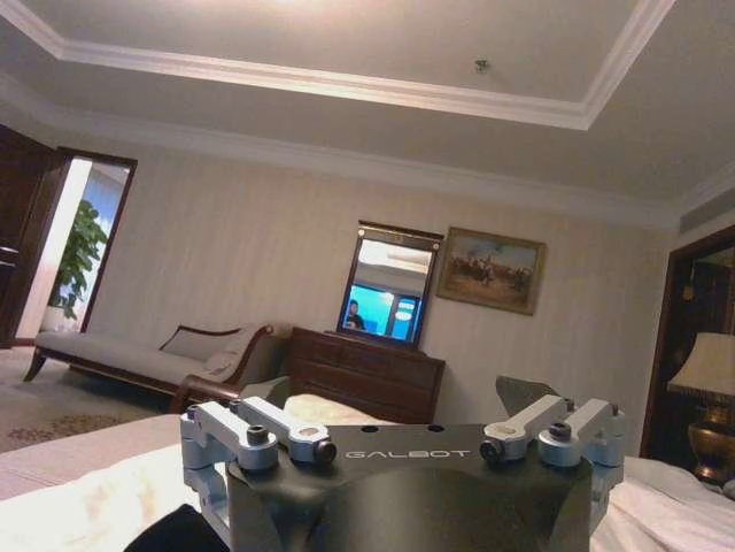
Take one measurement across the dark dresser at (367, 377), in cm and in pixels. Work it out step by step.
Real size ≈ 111.0 cm
Edges: (287, 360), (438, 393)
Apparent size = √((438 - 287)² + (393 - 360)²) = 155 px
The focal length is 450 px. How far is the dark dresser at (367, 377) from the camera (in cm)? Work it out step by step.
Depth = focal length · real size / apparent size = 450 · 111.0 / 155 = 322.3 cm
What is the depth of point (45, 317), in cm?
480.9
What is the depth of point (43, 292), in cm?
461.2
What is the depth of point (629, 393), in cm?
339.1
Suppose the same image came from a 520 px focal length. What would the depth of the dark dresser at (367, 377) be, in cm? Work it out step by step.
Depth = focal length · real size / apparent size = 520 · 111.0 / 155 = 372.4 cm
